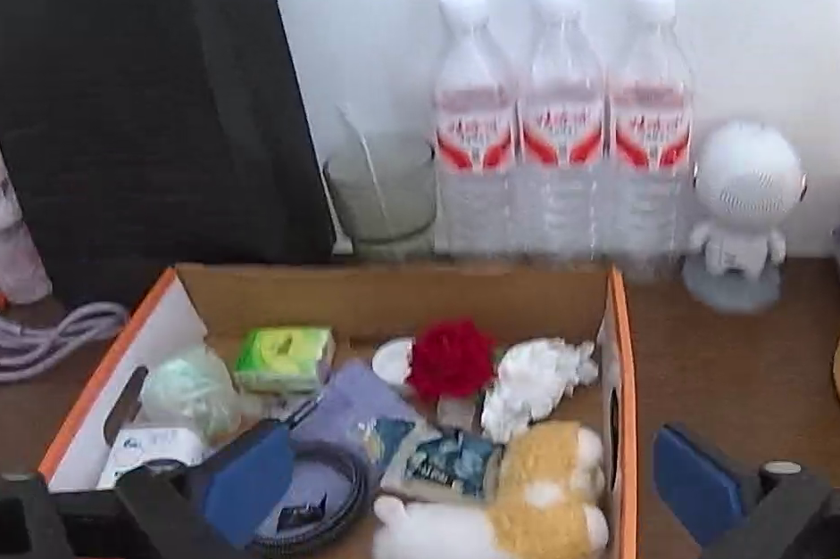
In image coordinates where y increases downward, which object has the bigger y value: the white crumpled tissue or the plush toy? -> the plush toy
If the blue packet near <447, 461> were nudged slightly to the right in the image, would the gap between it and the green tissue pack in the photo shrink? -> no
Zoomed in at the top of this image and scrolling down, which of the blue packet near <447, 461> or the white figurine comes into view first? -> the white figurine
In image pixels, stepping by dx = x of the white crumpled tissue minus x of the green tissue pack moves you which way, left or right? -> right
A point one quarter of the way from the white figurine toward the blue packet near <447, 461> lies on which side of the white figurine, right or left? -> left
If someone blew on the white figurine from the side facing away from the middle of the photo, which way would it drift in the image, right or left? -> left
